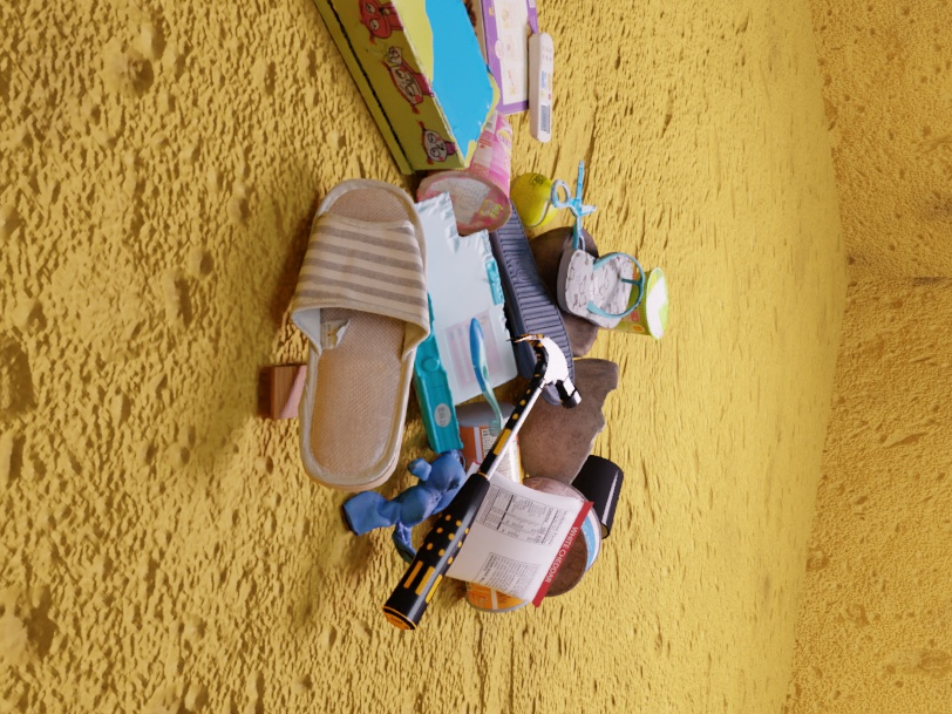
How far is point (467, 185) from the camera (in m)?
1.064
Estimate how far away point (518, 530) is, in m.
1.095
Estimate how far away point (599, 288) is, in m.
1.282
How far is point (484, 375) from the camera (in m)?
1.048
